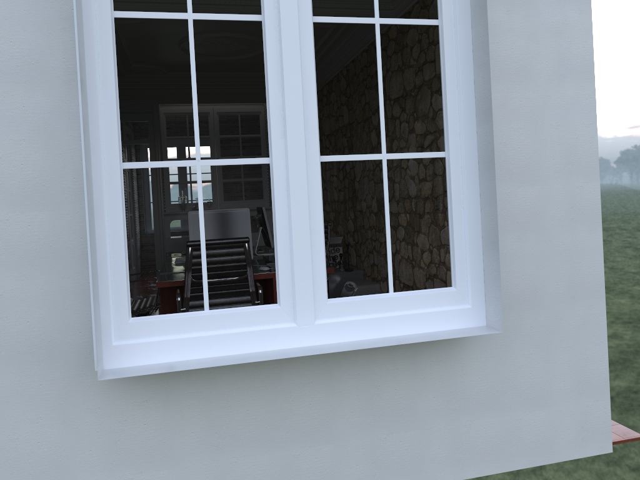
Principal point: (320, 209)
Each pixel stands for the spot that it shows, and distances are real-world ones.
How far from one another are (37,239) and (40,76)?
0.60 metres

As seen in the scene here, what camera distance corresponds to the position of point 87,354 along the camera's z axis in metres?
2.07

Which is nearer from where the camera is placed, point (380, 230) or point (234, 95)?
point (380, 230)

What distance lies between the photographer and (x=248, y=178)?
8.05 metres

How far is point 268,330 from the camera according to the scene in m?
2.09

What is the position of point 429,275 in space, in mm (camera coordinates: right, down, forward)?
(885, 539, 4463)

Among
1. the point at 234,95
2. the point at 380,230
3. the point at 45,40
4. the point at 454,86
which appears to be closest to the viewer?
the point at 45,40

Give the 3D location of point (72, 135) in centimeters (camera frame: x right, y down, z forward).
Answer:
(-92, -27, 206)

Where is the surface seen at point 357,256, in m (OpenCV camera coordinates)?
(0.43, 0.55, 6.36)

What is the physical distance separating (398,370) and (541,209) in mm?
976

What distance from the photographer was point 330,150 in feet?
23.7

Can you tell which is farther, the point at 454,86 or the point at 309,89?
the point at 454,86

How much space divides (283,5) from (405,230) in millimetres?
3086

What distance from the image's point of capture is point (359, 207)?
6.18 metres

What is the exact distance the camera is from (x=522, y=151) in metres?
2.49

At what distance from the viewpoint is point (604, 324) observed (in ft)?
8.50

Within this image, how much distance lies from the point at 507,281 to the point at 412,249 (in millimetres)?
2258

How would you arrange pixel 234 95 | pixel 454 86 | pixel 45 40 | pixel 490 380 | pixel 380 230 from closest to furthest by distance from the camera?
pixel 45 40 → pixel 454 86 → pixel 490 380 → pixel 380 230 → pixel 234 95

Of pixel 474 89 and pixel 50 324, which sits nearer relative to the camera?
pixel 50 324

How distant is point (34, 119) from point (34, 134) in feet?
0.17

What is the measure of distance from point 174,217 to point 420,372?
5832 millimetres

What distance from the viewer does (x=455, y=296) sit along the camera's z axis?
2.28 meters

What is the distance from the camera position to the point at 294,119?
2.11m
